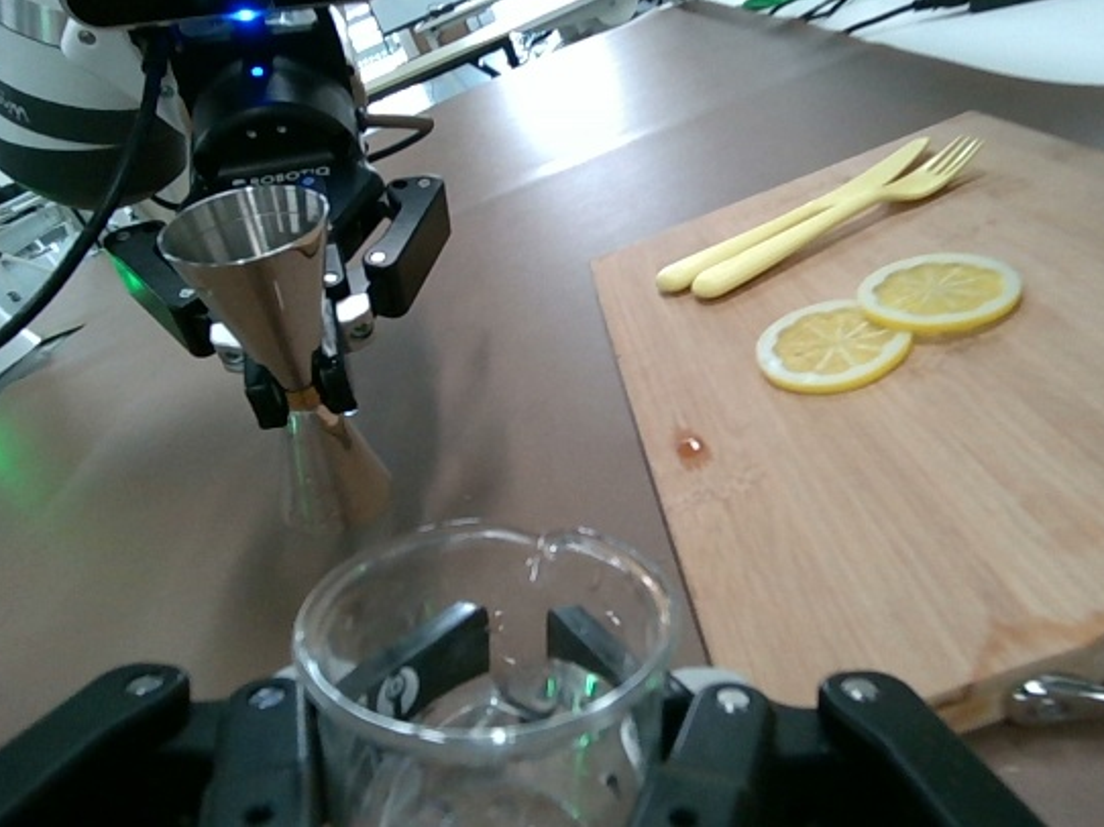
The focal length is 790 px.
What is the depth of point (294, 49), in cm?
29.2
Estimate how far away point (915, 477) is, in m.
0.232
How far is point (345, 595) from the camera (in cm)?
13.9
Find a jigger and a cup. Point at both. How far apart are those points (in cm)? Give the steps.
Jigger: pixel (267, 288), depth ≈ 21.7 cm
Cup: pixel (483, 663), depth ≈ 14.7 cm
Offset in the image plane ≈ 10.1 cm
Depth offset = 21.7 - 14.7 = 7.0 cm
Total distance = sqrt(offset in the image plane^2 + depth offset^2) = sqrt(10.1^2 + 7.0^2) = 12.3 cm
